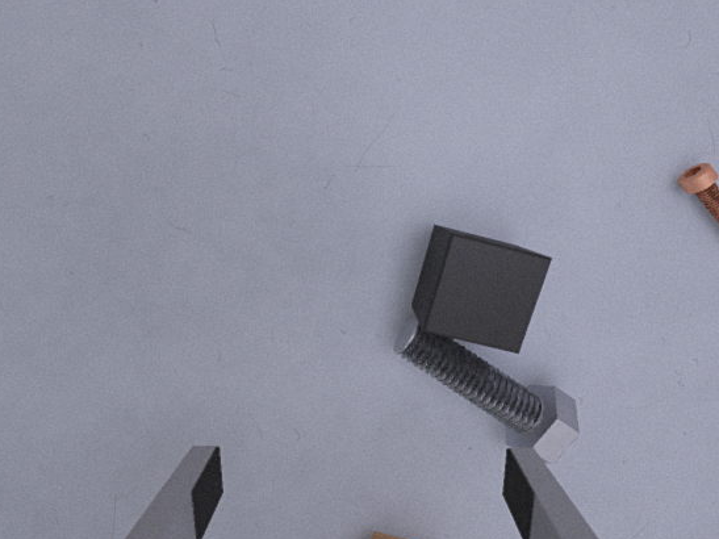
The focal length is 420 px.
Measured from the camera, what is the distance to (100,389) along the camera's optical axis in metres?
0.207

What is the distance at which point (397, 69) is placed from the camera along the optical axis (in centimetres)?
17.9

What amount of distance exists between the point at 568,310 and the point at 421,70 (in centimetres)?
12.8

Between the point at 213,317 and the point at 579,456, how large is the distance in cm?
19.7

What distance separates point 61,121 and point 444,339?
0.192 m

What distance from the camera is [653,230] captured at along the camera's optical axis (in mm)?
191

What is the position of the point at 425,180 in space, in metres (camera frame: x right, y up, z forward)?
(0.029, 0.039, 0.188)

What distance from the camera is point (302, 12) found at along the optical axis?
0.577ft

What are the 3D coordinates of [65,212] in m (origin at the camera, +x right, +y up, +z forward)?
(-0.133, 0.026, 0.191)

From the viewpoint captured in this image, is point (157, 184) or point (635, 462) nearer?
point (157, 184)

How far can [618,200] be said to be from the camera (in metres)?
0.189

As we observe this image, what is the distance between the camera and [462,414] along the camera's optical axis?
20.9 centimetres

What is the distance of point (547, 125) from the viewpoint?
18.3 cm

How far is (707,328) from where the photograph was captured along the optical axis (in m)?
0.200

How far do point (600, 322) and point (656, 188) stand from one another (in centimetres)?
6.5
